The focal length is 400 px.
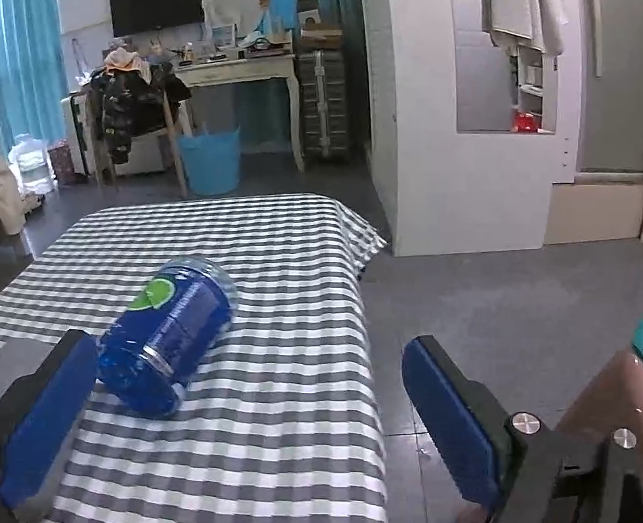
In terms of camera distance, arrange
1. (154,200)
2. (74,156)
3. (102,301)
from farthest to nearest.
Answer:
(74,156), (154,200), (102,301)

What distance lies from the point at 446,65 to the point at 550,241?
2.663 feet

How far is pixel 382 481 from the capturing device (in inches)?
8.28

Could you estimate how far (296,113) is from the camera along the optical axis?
89.06 inches

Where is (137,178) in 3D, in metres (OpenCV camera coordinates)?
(-1.219, -0.548, 2.458)

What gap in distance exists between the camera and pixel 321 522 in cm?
17.7

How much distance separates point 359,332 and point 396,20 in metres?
1.076

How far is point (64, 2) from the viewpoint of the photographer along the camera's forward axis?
7.198 ft

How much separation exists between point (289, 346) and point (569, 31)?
4.685 feet

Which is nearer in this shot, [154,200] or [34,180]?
[154,200]

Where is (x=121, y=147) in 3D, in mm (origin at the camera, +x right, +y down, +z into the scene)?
(-899, -511, 1626)

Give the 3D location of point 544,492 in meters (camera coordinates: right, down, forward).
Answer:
(0.043, 0.043, 0.058)

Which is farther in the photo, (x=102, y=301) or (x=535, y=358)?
(x=535, y=358)

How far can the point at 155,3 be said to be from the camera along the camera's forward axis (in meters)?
2.207

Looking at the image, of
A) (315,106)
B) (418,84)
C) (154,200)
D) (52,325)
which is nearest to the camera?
(52,325)

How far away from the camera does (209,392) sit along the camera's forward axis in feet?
0.854

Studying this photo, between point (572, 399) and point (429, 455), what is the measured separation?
0.408 meters

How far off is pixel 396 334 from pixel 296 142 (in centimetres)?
159.7

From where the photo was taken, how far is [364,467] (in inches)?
8.32

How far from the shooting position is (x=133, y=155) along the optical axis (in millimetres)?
2447

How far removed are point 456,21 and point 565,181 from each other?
0.720 metres

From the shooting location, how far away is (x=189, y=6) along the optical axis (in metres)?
2.237
